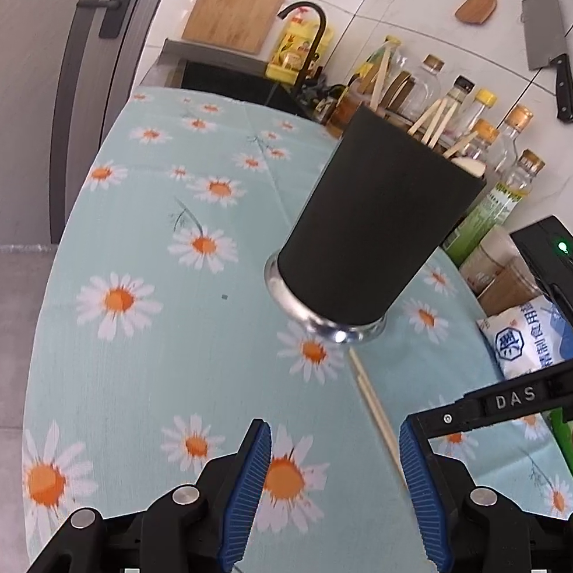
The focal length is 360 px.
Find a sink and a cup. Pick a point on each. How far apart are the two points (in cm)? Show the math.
Sink: pixel (227, 77), depth ≈ 82.8 cm
Cup: pixel (373, 235), depth ≈ 23.1 cm
Offset in the image plane ≈ 79.2 cm
Depth offset = 82.8 − 23.1 = 59.7 cm
Straight-line distance = √(offset in the image plane² + depth offset²) = √(79.2² + 59.7²) = 99.2 cm
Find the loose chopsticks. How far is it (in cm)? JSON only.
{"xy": [379, 410], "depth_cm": 26.4}
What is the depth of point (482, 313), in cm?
43.8
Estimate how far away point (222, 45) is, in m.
0.778
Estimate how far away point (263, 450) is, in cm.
11.0
